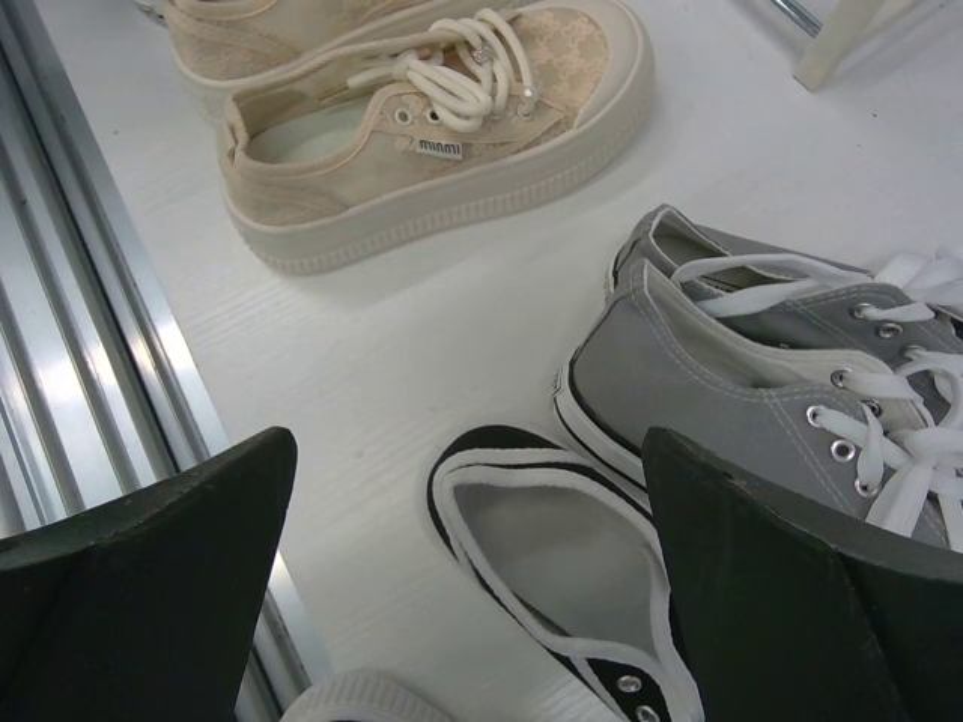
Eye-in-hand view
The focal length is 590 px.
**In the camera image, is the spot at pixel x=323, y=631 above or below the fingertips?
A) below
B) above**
A

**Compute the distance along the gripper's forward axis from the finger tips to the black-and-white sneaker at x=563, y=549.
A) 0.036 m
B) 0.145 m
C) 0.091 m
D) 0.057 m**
A

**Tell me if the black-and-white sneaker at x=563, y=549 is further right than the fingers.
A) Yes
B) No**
A

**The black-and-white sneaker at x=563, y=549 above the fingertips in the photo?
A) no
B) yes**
A

